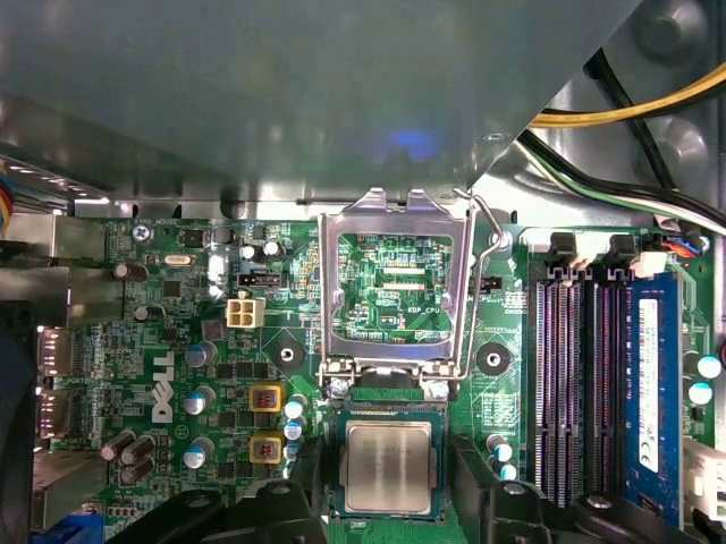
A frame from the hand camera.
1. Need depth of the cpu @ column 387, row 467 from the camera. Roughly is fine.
approx. 16 cm
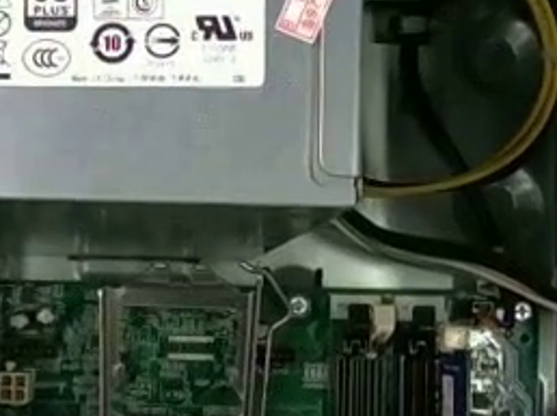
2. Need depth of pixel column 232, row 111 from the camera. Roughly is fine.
approx. 14 cm
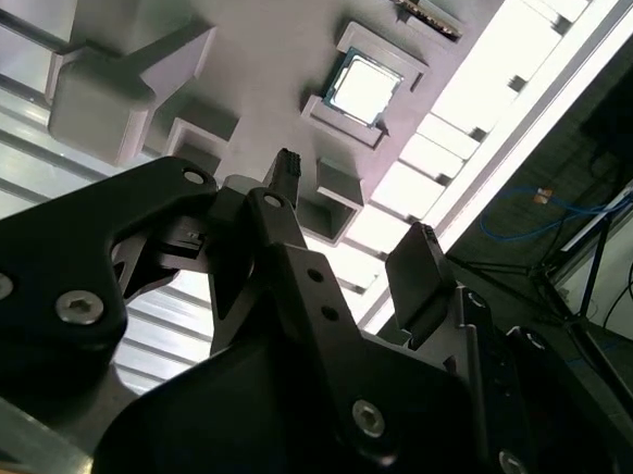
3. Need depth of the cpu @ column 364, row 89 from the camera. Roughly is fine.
approx. 26 cm
